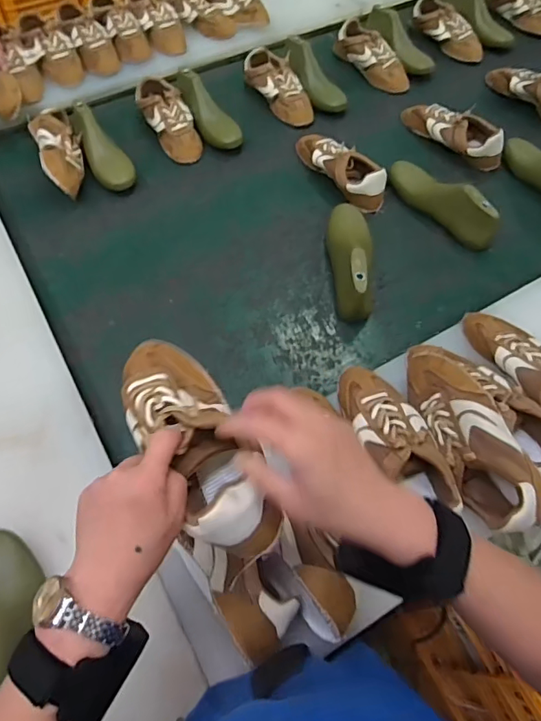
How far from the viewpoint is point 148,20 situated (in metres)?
1.057

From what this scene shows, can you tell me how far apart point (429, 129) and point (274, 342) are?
0.585 meters

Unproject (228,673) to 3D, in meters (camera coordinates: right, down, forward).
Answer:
(-0.046, 0.317, 0.520)

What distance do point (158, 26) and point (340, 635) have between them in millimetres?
1210

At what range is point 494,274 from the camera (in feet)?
2.946

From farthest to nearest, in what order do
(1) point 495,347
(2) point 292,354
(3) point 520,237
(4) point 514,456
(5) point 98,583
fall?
(3) point 520,237 > (2) point 292,354 > (1) point 495,347 > (4) point 514,456 > (5) point 98,583

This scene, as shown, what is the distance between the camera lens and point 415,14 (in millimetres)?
1192

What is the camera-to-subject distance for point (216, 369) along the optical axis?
753 millimetres

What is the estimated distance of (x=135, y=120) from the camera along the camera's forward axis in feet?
3.218

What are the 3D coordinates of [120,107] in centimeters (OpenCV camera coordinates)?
(-31.7, -53.5, 98.6)

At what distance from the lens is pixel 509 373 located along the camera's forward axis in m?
0.659

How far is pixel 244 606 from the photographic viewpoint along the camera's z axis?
49.0 cm

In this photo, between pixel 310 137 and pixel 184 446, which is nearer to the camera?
pixel 184 446

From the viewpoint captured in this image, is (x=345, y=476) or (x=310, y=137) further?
(x=310, y=137)

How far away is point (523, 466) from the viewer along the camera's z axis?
0.565m

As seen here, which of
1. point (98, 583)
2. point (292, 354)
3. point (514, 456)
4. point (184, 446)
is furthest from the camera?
point (292, 354)

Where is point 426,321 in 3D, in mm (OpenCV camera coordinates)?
(248, -65, 810)

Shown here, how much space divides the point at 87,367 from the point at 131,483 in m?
0.426

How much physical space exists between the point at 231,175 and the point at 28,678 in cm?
85.3

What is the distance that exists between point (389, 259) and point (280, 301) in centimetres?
20.3

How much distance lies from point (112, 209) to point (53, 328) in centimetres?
28.4

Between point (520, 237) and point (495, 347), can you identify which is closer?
point (495, 347)

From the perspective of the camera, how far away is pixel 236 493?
37.0 cm
